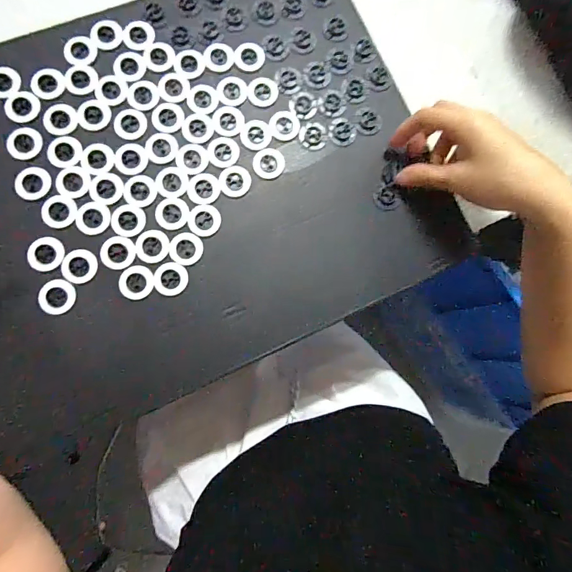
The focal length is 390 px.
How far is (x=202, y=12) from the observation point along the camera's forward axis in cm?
37.9

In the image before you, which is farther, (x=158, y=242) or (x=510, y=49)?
(x=510, y=49)

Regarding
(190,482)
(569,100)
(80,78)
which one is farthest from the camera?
(190,482)

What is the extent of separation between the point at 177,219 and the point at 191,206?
0.69 inches

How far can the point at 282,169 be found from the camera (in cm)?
36.8

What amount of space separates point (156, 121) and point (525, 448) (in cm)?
43.6

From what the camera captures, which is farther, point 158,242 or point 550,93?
point 550,93

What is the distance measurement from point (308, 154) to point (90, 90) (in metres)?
0.210

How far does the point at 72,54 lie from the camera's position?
14.23 inches

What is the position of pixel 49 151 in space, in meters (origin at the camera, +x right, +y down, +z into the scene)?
(-0.211, -0.120, 0.349)

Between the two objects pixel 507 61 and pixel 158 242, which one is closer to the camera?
pixel 158 242

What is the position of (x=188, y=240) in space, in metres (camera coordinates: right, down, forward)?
(-0.087, -0.041, 0.350)

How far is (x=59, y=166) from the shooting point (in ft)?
1.142

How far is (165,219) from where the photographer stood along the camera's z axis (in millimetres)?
351

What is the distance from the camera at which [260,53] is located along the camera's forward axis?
37.9 centimetres

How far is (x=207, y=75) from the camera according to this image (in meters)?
0.371

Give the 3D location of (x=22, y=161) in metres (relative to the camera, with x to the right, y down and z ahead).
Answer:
(-0.234, -0.111, 0.347)

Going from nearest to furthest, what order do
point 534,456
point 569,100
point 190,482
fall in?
point 534,456
point 569,100
point 190,482

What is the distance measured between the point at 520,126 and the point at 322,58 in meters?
0.216

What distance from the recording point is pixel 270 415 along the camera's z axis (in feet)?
1.678

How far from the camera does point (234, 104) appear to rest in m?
0.369

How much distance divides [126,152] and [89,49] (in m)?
0.107

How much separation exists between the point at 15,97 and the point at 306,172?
0.271 meters
